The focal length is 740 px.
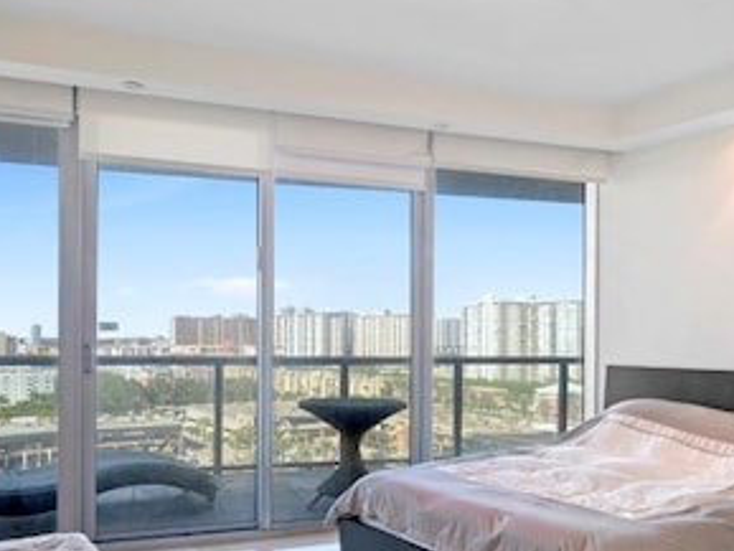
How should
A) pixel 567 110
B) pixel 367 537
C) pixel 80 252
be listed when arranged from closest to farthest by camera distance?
pixel 367 537 < pixel 80 252 < pixel 567 110

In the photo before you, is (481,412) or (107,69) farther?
(481,412)

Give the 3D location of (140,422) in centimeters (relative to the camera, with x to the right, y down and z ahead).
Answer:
(-128, 85, 413)

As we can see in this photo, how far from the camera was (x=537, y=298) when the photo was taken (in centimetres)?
533

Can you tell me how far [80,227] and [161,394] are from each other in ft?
3.31

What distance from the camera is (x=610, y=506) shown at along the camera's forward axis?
9.21 feet

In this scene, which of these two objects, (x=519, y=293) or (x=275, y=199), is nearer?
(x=275, y=199)

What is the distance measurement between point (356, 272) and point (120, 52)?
1788 mm

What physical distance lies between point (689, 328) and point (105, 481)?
3.62 m

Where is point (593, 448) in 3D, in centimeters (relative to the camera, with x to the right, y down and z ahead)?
(126, 97, 402)

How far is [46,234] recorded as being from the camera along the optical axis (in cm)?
398

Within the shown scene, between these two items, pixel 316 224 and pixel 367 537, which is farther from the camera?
pixel 316 224

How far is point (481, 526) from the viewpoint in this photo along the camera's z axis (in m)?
2.69

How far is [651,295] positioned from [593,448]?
1367mm

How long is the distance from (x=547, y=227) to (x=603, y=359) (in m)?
1.03

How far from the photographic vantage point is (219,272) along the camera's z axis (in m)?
4.33

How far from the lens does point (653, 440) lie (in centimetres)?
390

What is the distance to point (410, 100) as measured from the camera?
432cm

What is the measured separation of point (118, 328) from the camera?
4.07 m

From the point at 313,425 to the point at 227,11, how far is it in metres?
2.37

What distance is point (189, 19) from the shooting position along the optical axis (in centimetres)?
355

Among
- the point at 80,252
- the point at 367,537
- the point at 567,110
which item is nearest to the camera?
the point at 367,537

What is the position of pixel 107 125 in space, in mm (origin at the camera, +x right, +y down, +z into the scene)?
(-1336, -747, 4001)
